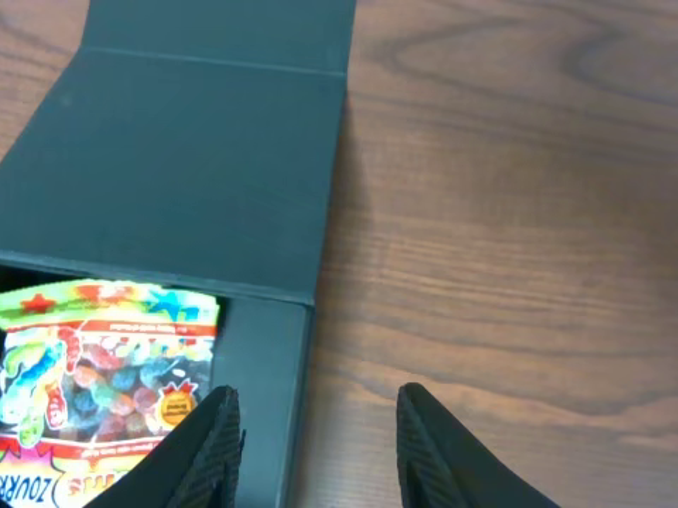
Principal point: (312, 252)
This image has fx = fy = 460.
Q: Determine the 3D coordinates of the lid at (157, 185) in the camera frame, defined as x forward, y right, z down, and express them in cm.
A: 26.6, -9.0, -3.8
